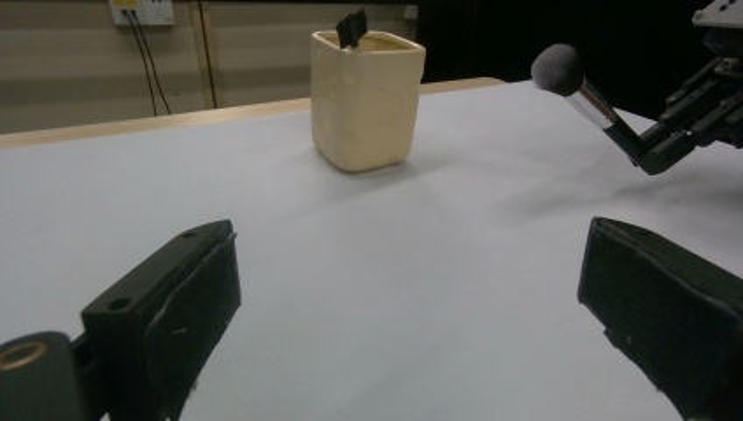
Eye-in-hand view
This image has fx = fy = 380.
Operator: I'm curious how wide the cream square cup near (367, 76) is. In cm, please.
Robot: I'd estimate 9.8 cm.
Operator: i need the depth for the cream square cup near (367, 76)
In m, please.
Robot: Depth: 0.297 m.
